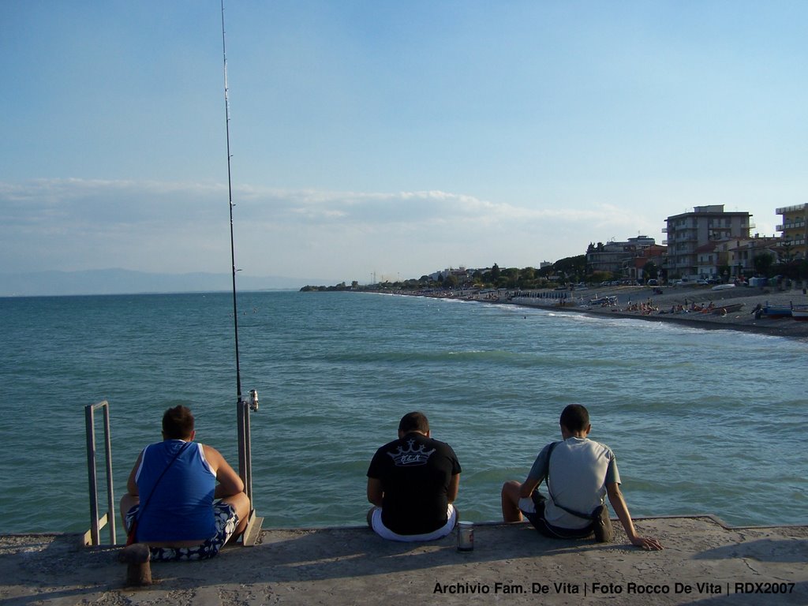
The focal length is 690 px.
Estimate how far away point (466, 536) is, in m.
4.578
